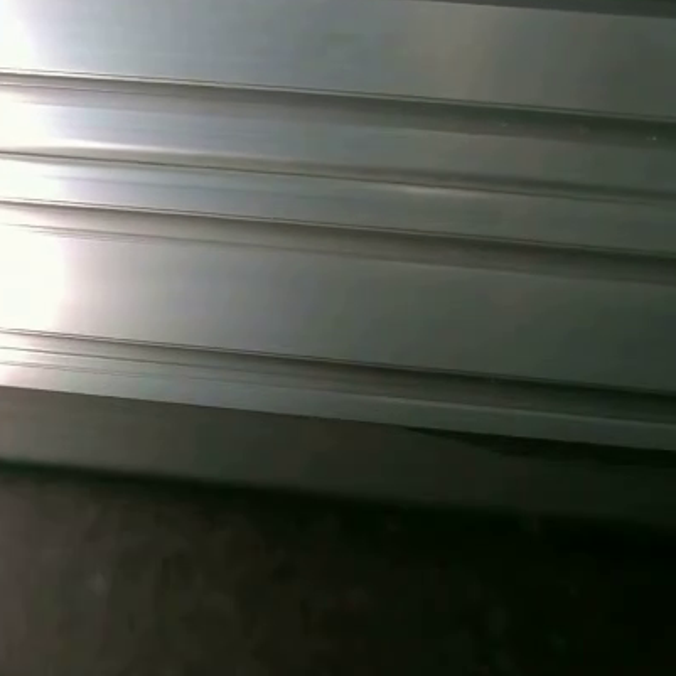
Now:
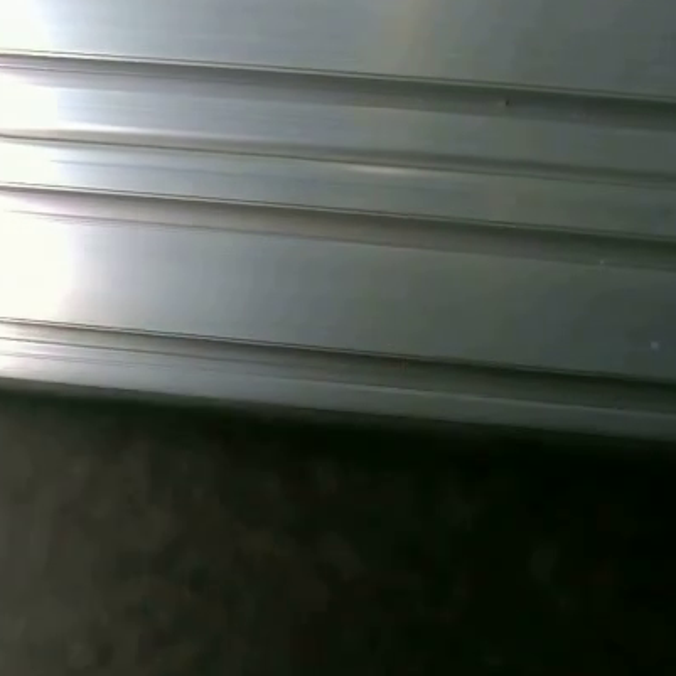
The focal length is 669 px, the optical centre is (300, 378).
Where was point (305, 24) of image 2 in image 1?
[396, 53]
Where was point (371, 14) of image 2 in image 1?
[460, 43]
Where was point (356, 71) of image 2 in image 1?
[445, 99]
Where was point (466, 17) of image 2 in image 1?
[552, 47]
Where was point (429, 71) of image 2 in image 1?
[516, 99]
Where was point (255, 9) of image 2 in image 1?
[347, 38]
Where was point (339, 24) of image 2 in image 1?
[429, 53]
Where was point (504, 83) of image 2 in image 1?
[590, 111]
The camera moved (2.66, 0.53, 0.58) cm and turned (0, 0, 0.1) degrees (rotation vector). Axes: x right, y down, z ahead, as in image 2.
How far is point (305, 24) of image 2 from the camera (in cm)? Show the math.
Same point in image 1: (396, 53)
Lens distortion: small
Corrected for the turn = (396, 53) rotated by (0, 0, -0.1) degrees = (395, 53)
Disparity in x = 395 - 305 = 90 px
Pixels from centre = 395 - 300 = 95 px
Depth = (focal length * move right - pixels from centre * move ahead) / disparity = (669 * 2.66 - 95 * 0.58) / 90 = (1779.54 - 55.1) / 90 = 1724.44 / 90 = 19.2 cm
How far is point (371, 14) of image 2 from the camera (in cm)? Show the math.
Same point in image 1: (460, 43)
Lens distortion: small
Corrected for the turn = (460, 43) rotated by (0, 0, -0.1) degrees = (459, 43)
Disparity in x = 459 - 371 = 88 px
Pixels from centre = 459 - 300 = 159 px
Depth = (focal length * move right - pixels from centre * move ahead) / disparity = (669 * 2.66 - 159 * 0.58) / 88 = (1779.54 - 92.22) / 88 = 1687.32 / 88 = 19.2 cm
